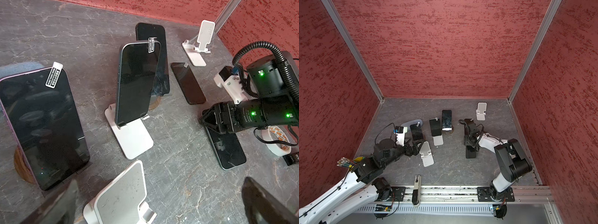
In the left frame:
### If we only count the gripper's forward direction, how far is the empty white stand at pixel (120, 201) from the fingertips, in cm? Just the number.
5.5

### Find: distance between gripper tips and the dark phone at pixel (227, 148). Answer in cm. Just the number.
38.9

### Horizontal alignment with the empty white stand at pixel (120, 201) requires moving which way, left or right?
left

